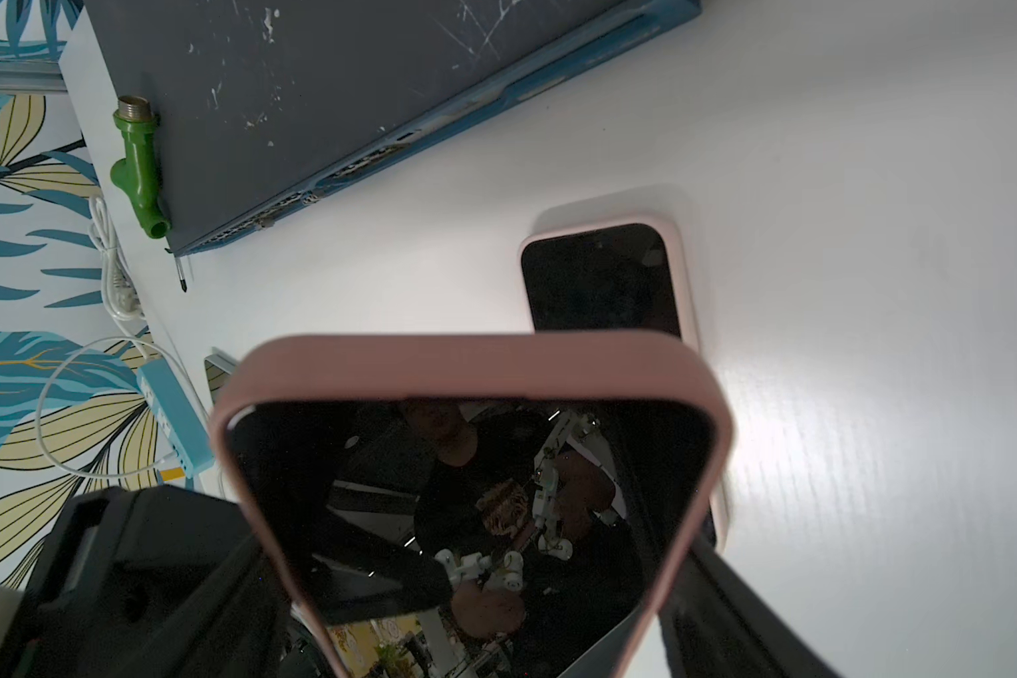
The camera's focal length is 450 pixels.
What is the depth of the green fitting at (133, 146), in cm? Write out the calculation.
True size: about 10.3 cm
Opposite edges: (127, 95), (143, 230)
Apparent size = sqrt((143 - 127)^2 + (230 - 95)^2) = 136 px
Distance from the camera = focal length * true size / apparent size = 450 * 10.3 / 136 = 34.1 cm
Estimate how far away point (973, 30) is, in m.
0.127
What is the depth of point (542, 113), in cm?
21.1
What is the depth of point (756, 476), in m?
0.192
